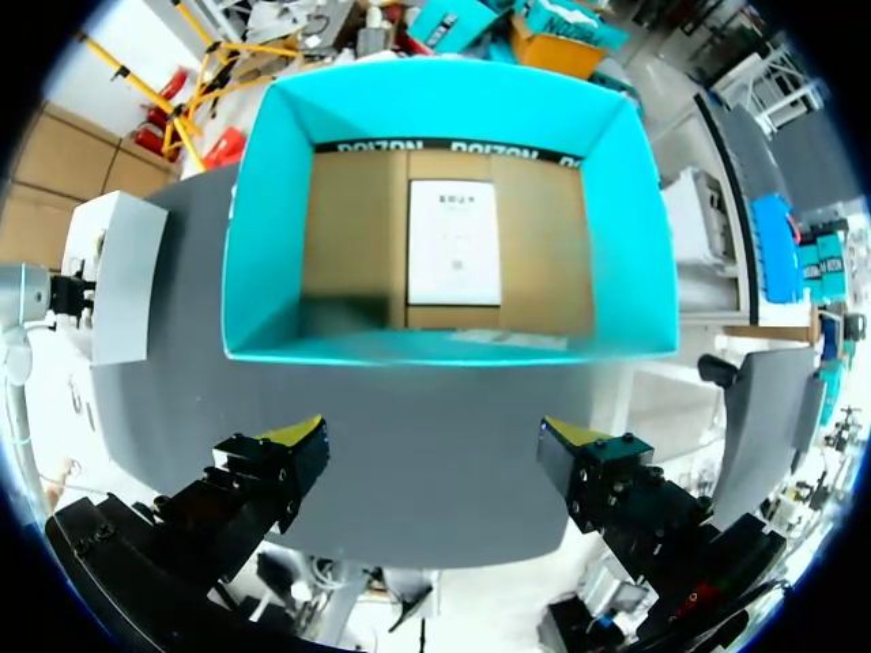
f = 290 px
Query: gripper aperture needed for the white sheet?
Result: 112 millimeters wide.
Query: Estimate the distance that separates the white sheet at x=452, y=244 and the teal shoebox at x=449, y=95.
Result: Looks like 182 millimeters.
Query: Is the teal shoebox nearer to the camera than the white sheet, or the other way round?
Result: The teal shoebox, I think.
